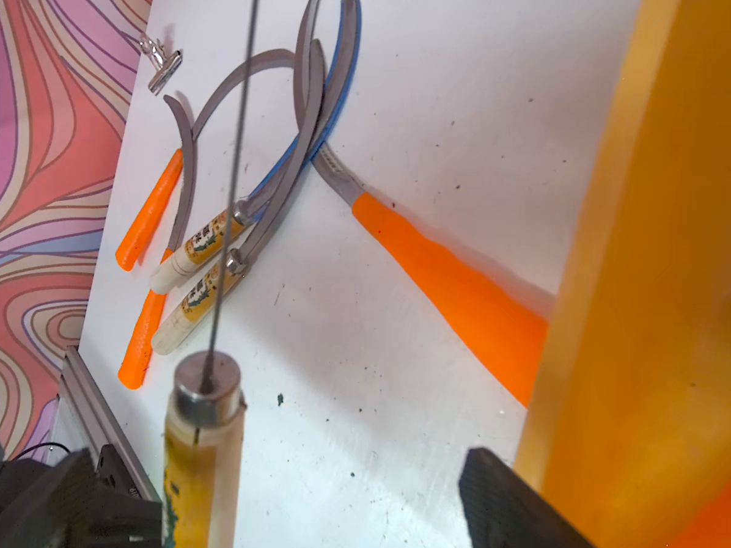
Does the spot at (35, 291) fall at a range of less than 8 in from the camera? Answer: No
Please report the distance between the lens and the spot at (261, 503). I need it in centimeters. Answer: Approximately 28.5 cm
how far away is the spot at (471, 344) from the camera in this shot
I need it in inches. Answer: Approximately 8.1 in
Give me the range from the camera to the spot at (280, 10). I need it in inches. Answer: Approximately 12.7 in
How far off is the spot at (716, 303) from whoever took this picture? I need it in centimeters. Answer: Approximately 16.4 cm
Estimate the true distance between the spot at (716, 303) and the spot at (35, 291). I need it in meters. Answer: Approximately 0.669 m
